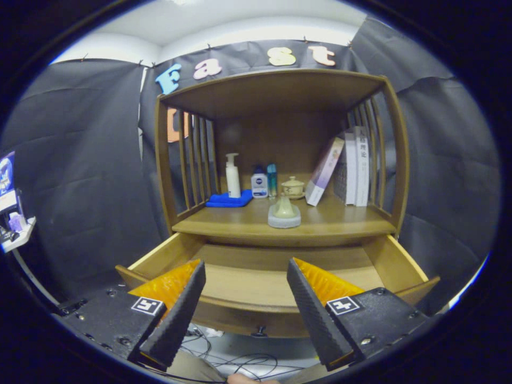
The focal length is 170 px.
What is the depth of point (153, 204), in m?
1.16
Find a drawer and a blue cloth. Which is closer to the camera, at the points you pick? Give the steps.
Drawer: at (245, 270), depth ≈ 38.8 cm
Blue cloth: at (219, 200), depth ≈ 58.4 cm
Comparison: 38.8 < 58.4
Closer to the camera: drawer
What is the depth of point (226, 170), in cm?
62.6
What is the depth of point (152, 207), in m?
1.16
